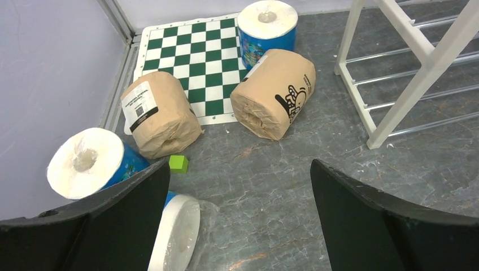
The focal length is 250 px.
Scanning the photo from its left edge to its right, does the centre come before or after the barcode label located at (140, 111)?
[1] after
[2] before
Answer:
1
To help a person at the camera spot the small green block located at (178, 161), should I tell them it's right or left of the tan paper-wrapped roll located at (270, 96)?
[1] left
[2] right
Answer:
1
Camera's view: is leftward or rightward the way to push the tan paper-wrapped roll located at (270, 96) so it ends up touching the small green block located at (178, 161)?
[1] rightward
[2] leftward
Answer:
2
